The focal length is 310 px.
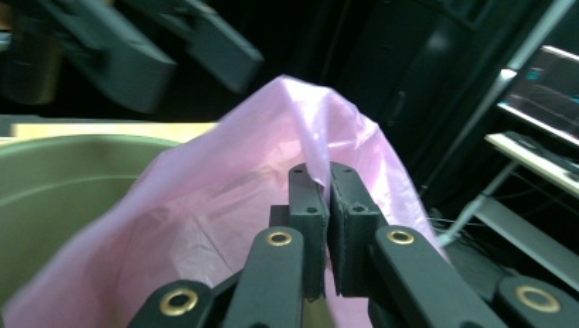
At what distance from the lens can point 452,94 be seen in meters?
1.93

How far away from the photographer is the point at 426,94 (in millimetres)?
1835

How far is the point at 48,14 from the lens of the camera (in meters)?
0.11

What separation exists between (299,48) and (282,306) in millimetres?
1634

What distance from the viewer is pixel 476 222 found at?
1941mm

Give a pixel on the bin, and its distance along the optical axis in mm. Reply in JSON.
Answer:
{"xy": [57, 185], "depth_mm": 192}

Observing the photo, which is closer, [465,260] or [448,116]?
[465,260]

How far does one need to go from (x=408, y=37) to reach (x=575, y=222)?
1295 millimetres

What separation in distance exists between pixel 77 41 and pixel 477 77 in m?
2.18

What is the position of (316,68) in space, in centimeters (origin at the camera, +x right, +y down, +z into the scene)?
(14.0, -49.7, 159.9)

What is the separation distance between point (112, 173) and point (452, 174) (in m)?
2.13

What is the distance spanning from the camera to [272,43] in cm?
152.8

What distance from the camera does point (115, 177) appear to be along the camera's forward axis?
0.724 feet

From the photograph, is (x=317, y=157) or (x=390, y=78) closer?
(x=317, y=157)

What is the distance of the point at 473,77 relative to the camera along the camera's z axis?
6.092ft

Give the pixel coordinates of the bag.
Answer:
(227, 200)

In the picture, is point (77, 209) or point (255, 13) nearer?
point (77, 209)

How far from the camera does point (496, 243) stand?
189.8 centimetres

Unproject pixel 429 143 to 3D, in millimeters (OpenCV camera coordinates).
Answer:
(965, -141, 2105)
